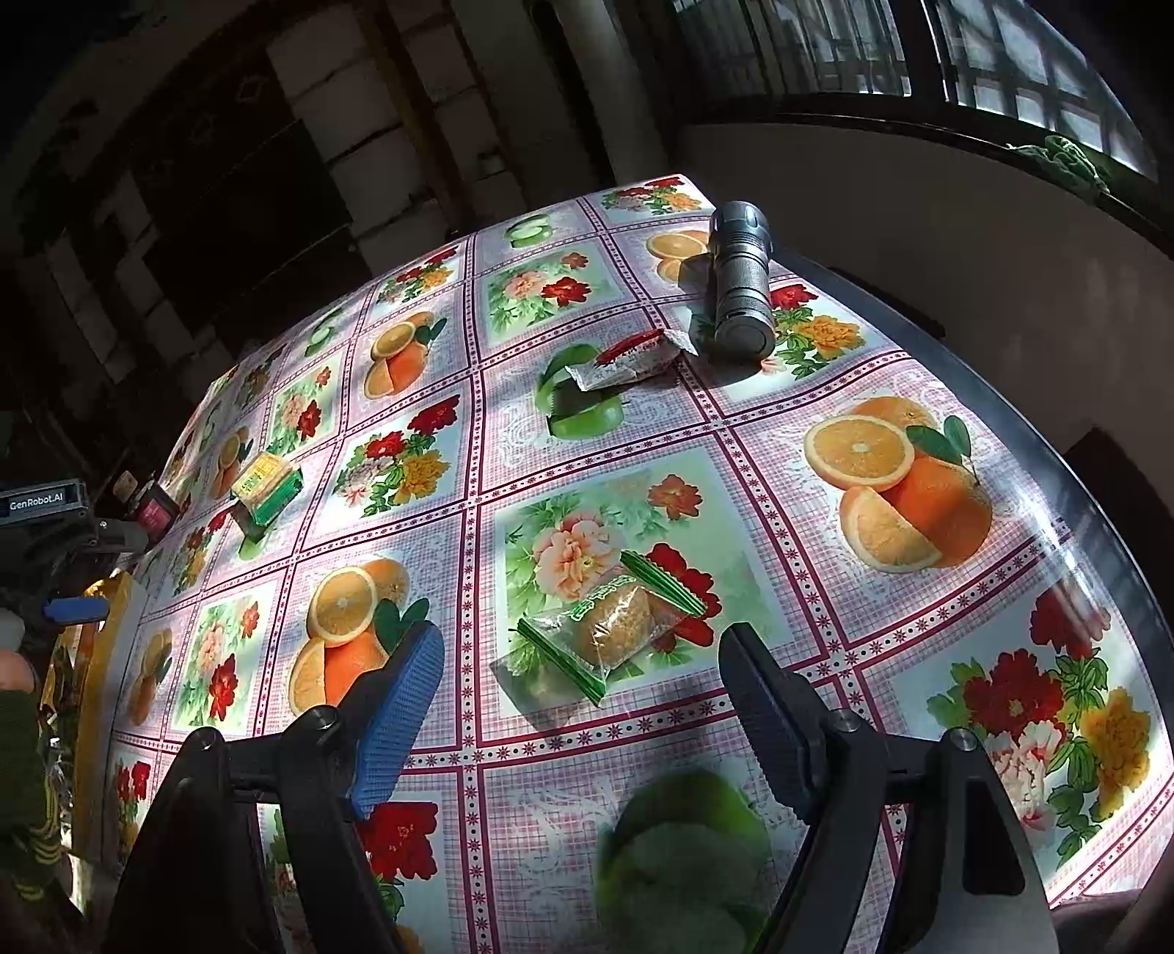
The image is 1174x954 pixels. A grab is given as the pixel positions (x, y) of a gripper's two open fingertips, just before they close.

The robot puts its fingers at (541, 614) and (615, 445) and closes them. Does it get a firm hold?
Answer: No

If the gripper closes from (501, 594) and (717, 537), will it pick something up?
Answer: No

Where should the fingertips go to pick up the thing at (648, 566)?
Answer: [[536, 699], [688, 556]]

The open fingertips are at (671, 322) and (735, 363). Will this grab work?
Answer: No

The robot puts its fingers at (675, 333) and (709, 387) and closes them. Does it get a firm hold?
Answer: Yes

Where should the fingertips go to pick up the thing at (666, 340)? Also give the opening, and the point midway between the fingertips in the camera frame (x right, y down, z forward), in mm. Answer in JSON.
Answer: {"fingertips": [[564, 390], [697, 346]], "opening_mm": 81, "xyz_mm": [30, -79, 246]}

